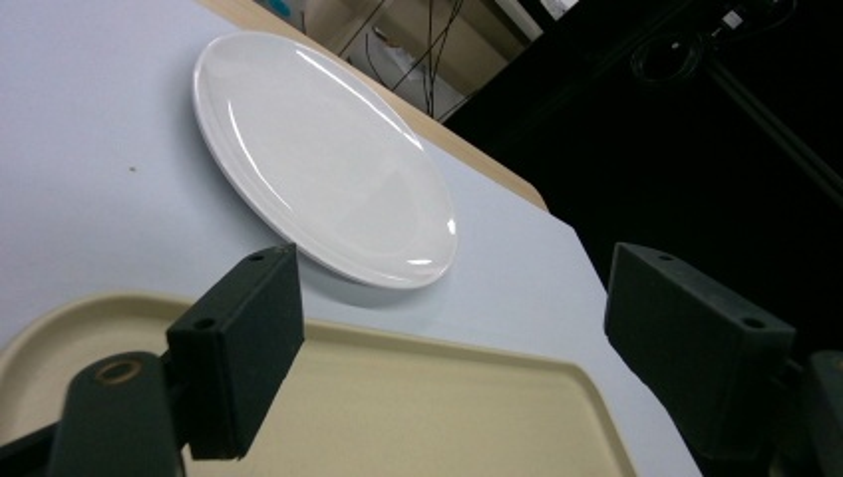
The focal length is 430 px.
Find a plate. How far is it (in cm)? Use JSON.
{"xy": [327, 163], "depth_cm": 29.6}
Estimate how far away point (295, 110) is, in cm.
30.5
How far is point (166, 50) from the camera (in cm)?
24.7
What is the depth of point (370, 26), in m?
1.336
